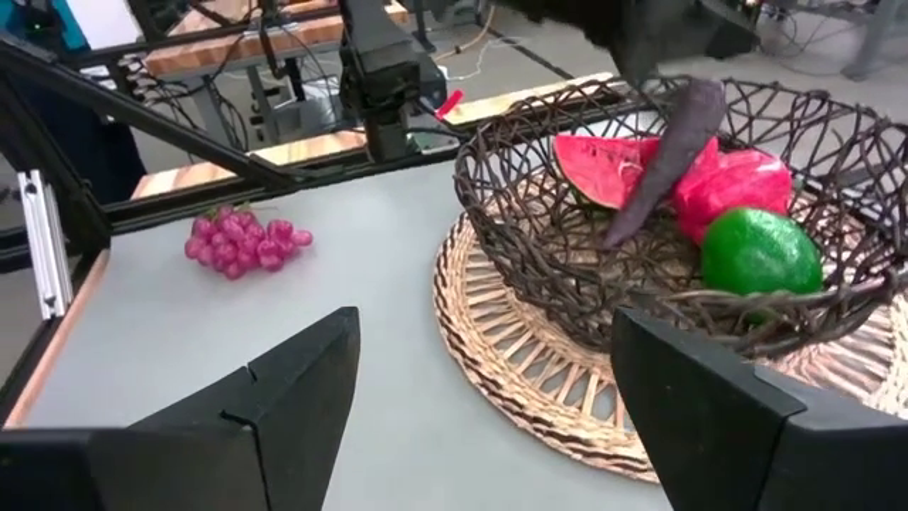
> I need the offset from my fingertips to the dark eggplant at [664, 146] along my own left/right, up/down and forward/back axes.
A) 166 millimetres to the right; 2 millimetres up; 292 millimetres forward
B) 166 millimetres to the left; 2 millimetres up; 292 millimetres forward
A
> Which side of the fingers is the green pepper at [761, 251] on, and how far over?
A) 186 millimetres to the left
B) 186 millimetres to the right
B
> Looking at the image, is the watermelon slice at [612, 168] situated on the gripper's left or right?
A) left
B) right
B
> How far is it, along the gripper's heading, from the fingertips to the watermelon slice at [612, 168]?
A) 197 millimetres
B) 125 millimetres
C) 312 millimetres
D) 79 millimetres
C
